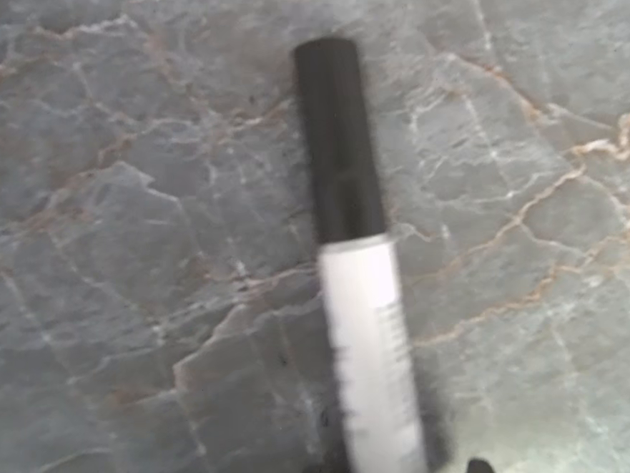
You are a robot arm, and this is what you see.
I'm curious, is the matching black cap @ 347,204 narrower than 2.9 centimetres? Yes or no?

yes

So if the pen @ 357,264 were to go to where the matching black cap @ 347,204 is, what's that move in the camera's left/right, up/down and forward/back?

0.2 centimetres to the left, 1.0 centimetres up and 0.0 centimetres forward

